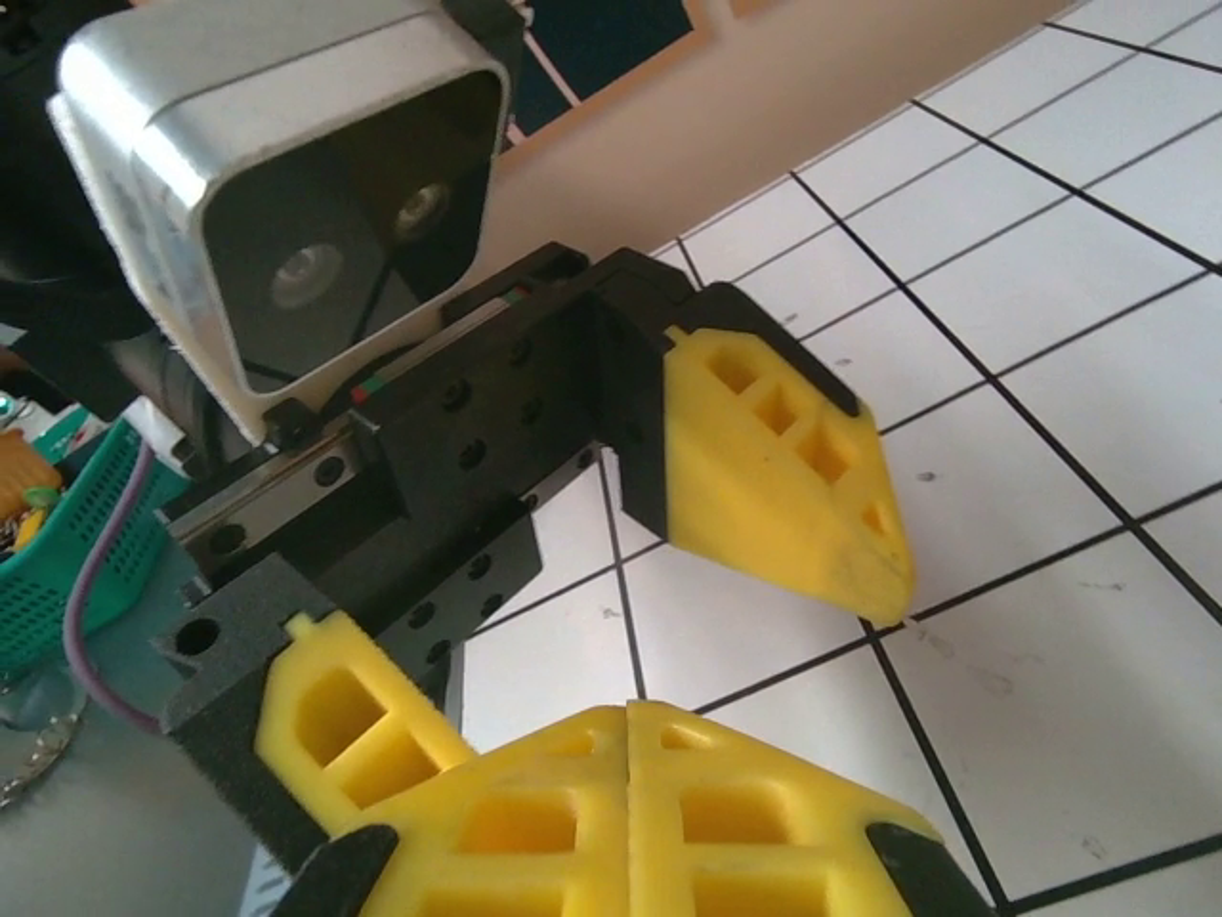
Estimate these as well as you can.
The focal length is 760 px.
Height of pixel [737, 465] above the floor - 0.17 m
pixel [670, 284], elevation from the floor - 0.19 m
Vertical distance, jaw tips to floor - 0.19 m
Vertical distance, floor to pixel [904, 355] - 0.00 m
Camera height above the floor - 0.26 m
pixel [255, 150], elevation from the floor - 0.26 m
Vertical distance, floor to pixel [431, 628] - 0.17 m
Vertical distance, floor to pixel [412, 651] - 0.17 m
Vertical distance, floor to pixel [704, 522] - 0.15 m
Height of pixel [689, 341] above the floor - 0.19 m
